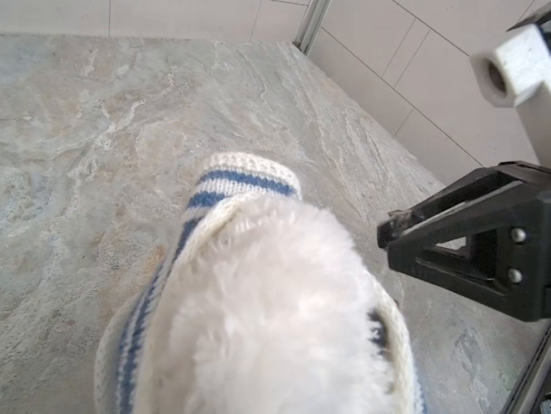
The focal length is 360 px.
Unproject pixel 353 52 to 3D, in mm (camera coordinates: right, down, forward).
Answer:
(174, -321, 834)

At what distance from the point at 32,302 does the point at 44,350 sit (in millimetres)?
40

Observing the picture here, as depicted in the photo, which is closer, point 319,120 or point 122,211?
point 122,211

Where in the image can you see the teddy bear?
(274, 325)

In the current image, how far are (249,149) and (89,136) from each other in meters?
0.207

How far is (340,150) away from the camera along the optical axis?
0.623m

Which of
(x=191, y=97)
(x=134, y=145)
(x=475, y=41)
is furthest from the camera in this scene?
(x=475, y=41)

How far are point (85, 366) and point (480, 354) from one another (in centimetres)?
43.0

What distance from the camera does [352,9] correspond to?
812mm

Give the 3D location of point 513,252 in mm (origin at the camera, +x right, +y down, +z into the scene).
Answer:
(125, 23, 192)

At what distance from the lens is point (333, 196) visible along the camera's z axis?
0.531 m

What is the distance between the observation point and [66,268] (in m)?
0.313

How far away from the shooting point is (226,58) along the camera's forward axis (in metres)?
0.687

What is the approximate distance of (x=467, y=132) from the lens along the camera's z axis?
705 mm

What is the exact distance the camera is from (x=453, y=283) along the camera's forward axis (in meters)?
0.207

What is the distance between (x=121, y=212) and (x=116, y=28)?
1.280 ft

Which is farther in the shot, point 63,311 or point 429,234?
point 63,311

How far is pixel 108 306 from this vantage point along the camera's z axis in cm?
30.5
